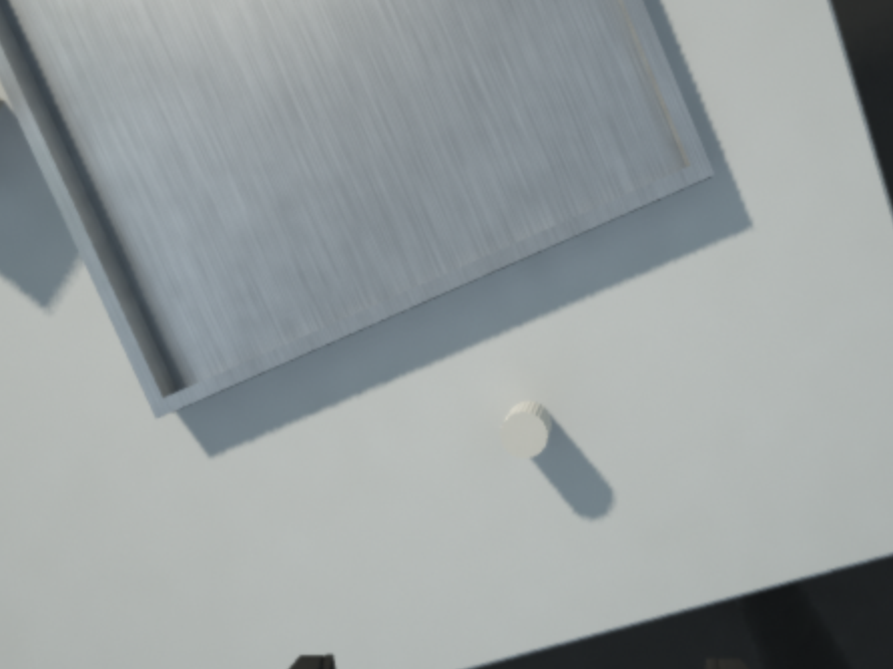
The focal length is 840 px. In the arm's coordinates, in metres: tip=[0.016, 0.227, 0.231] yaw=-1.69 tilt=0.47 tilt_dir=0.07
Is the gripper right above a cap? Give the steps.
Cap: pixel (526, 430)
Going straight down, the gripper lands at: (570, 418)
Offset right in the picture ~ -0.016 m
Offset up in the picture ~ -0.001 m
Picture right, in the arm's axes = (cos(yaw), sin(yaw)) = (cos(-1.69), sin(-1.69)) = (-0.119, -0.993)
Picture up, in the arm's axes = (-sin(yaw), cos(yaw)) = (0.993, -0.119)
Move = offset right * picture right + offset up * picture up = -0.016 * (-0.119, -0.993) + (-0.001) * (0.993, -0.119) = (0.001, 0.016) m
Goal = tip + move = (0.016, 0.227) + (0.001, 0.016) = (0.017, 0.243) m
Length of the move = sqrt(0.001**2 + 0.016**2) = 0.016 m
Lined up (within 0.02 m)? 0.016 < 0.02, so yes
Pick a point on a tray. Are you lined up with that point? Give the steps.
Tray: pixel (310, 87)
Going straight down, the gripper lands at: (570, 418)
Offset right in the picture ~ -0.109 m
Offset up in the picture ~ 0.137 m
Picture right, in the arm's axes = (cos(yaw), sin(yaw)) = (cos(-1.69), sin(-1.69)) = (-0.119, -0.993)
Picture up, in the arm's axes = (-sin(yaw), cos(yaw)) = (0.993, -0.119)
Move = offset right * picture right + offset up * picture up = -0.109 * (-0.119, -0.993) + 0.137 * (0.993, -0.119) = (0.149, 0.092) m
Goal = tip + move = (0.016, 0.227) + (0.149, 0.092) = (0.165, 0.319) m
Length of the move = sqrt(0.149**2 + 0.092**2) = 0.175 m
Lined up (within 0.02 m)? 0.175 >= 0.02, so no
